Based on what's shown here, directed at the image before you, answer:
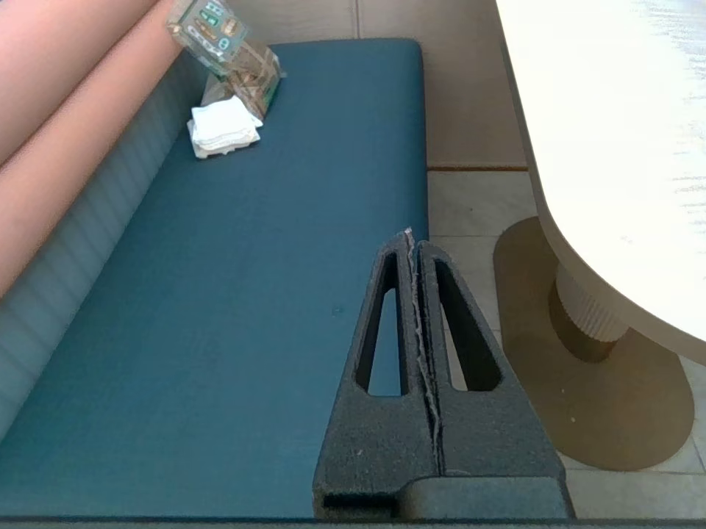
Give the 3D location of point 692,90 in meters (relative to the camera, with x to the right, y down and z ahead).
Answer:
(0.331, -0.170, 0.454)

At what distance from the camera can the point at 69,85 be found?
2.130 ft

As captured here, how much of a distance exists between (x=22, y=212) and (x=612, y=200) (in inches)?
23.91

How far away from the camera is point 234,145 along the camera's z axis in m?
0.950

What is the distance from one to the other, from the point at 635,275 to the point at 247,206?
0.658 m

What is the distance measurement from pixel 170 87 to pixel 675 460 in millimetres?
1286

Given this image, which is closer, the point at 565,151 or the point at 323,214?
the point at 565,151

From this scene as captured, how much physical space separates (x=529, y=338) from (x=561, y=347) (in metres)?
0.075

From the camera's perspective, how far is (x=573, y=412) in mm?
1004

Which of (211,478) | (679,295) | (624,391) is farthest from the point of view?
(624,391)

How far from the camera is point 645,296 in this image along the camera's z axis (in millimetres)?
292

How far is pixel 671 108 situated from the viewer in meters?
0.435

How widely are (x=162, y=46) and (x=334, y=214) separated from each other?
16.73 inches

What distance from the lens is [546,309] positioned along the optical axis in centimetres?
117.9

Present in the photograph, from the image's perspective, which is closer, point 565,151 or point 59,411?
point 565,151

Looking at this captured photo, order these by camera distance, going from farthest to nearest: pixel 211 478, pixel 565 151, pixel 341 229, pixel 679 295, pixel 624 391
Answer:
pixel 624 391, pixel 341 229, pixel 211 478, pixel 565 151, pixel 679 295

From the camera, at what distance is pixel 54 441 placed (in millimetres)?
577

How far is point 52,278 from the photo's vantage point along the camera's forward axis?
66.4cm

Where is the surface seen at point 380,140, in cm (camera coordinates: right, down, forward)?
(5.5, -24.3, 94.1)

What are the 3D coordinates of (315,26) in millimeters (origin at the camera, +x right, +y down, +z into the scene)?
(-102, -645, 1302)

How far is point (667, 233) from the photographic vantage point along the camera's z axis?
12.93 inches

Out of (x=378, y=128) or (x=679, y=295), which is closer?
(x=679, y=295)

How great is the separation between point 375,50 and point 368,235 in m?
0.679
